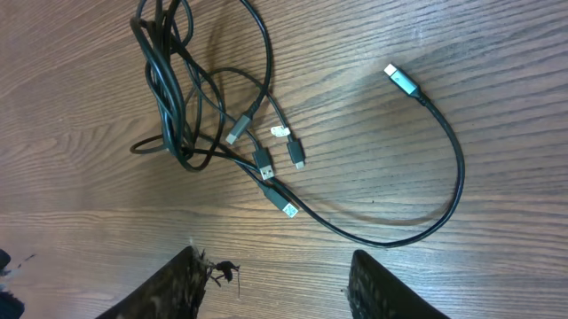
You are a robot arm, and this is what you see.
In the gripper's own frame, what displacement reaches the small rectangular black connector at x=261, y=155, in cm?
left 2.2, then down 4.8, then forward 19.4
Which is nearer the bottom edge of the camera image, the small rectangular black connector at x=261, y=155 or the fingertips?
the fingertips
